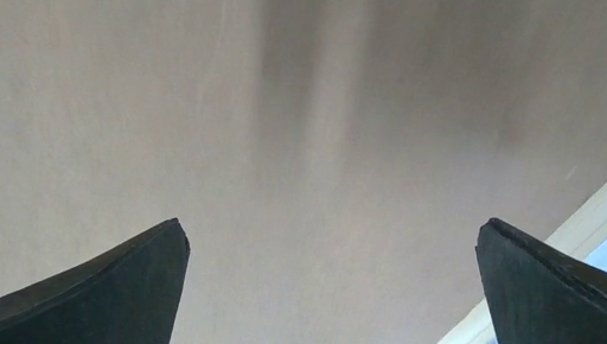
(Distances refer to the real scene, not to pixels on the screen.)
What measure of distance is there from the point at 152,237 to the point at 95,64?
0.128m

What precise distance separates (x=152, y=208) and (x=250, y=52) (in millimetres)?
98

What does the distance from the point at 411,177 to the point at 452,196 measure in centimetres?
1.7

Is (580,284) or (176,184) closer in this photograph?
(580,284)

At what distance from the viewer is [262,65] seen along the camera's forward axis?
7.66 inches

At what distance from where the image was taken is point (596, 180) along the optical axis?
0.170 metres

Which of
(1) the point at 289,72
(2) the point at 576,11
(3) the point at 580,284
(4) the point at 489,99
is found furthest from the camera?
(1) the point at 289,72

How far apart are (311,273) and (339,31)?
10.9cm

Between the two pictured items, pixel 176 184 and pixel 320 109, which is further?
pixel 176 184

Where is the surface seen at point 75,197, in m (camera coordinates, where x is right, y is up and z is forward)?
(-0.116, -0.013, 0.267)

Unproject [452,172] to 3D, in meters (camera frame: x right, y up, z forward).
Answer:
(0.055, 0.000, 0.185)

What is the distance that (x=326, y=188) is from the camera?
208 millimetres

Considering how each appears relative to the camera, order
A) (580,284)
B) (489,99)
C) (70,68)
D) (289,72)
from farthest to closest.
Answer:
(70,68) > (289,72) > (489,99) > (580,284)

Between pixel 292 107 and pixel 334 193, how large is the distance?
1.54 inches

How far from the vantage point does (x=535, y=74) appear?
0.159m

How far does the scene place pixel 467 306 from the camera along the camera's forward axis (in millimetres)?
211

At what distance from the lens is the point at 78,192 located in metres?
0.264

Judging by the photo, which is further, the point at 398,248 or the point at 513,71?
the point at 398,248

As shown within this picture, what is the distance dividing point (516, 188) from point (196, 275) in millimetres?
159

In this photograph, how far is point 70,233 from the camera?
11.09 inches

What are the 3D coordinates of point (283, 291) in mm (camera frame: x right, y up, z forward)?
(-9, -56, 242)

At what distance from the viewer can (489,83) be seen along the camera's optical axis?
0.166m

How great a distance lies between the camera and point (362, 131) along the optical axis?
19.1 centimetres
